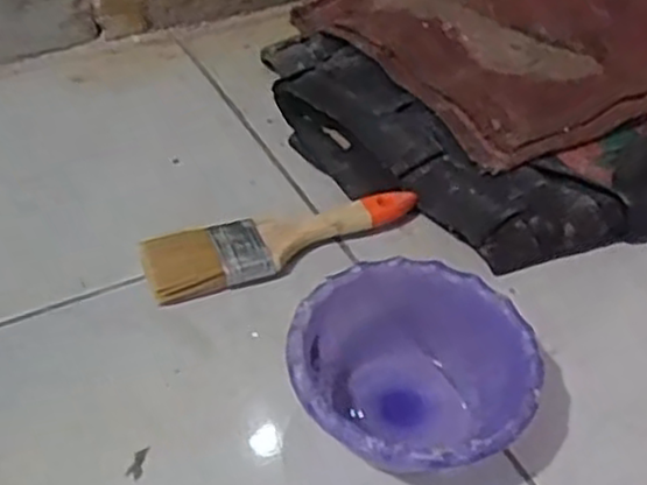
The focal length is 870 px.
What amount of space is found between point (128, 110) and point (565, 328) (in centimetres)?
36.7

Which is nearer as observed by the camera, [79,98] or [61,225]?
[61,225]

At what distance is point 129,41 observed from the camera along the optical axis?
73.8cm

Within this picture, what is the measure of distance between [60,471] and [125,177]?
9.31 inches

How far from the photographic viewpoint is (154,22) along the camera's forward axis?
750 millimetres

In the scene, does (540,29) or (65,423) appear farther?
(540,29)

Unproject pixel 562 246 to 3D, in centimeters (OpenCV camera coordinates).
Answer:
(15.7, 0.3, 57.5)

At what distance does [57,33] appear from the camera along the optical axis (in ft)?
2.336

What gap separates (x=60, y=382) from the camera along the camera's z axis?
0.480 m

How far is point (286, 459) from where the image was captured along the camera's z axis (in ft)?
1.498

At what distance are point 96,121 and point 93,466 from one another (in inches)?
11.83

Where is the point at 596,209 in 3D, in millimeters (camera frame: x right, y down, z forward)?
(179, -22, 572)

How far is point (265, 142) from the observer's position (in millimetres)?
662

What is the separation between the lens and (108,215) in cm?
58.8

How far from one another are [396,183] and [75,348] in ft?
0.796

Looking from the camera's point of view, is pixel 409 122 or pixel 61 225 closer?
pixel 61 225

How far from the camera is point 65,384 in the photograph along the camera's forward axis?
481 millimetres

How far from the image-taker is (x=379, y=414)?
0.486m

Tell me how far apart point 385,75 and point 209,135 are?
142 mm

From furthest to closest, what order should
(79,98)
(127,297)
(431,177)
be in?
(79,98), (431,177), (127,297)

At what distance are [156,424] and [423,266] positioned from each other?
0.172m

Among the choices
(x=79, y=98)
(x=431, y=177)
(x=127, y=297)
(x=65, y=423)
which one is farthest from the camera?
(x=79, y=98)

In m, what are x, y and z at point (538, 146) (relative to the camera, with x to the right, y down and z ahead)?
(0.154, -0.069, 0.626)
